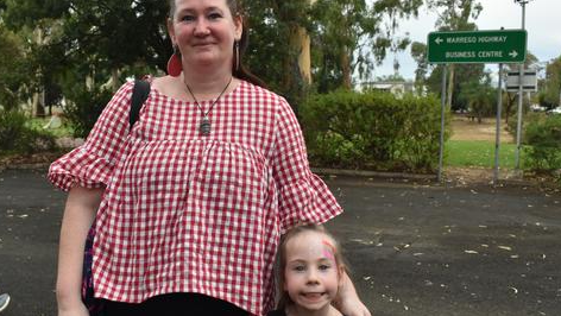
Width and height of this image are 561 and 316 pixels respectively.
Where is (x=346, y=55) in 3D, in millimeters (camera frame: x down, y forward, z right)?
(-6135, 35458, 3930)

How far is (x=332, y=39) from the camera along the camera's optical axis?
26.8 m

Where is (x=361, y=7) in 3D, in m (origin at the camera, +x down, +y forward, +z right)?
(-7.42, 29.27, 4.01)

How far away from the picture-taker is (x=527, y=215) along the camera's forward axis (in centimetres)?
817

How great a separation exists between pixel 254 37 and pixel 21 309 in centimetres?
962

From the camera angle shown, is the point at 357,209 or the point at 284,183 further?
the point at 357,209

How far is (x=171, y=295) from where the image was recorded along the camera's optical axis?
1.61 metres

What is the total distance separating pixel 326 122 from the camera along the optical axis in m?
12.5

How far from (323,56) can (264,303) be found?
2963cm

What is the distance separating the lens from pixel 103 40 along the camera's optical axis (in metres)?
14.0

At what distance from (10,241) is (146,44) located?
8.19 metres

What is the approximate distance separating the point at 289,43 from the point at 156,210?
11859 millimetres

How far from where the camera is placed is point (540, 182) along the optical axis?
10.7 meters

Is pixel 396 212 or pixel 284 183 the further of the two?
pixel 396 212

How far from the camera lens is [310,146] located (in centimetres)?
1265

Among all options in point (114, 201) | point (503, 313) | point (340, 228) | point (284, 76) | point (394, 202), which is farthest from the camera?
point (284, 76)

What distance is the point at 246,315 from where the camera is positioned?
67.2 inches

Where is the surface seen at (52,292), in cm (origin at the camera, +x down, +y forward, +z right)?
(109, 483, -185)

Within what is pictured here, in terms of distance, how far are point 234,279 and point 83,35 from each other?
14143 millimetres

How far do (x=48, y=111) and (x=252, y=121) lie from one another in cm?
4608

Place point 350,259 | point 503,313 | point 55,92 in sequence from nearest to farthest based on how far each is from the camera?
point 503,313 < point 350,259 < point 55,92

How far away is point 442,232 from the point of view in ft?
23.5

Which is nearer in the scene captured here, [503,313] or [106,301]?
[106,301]
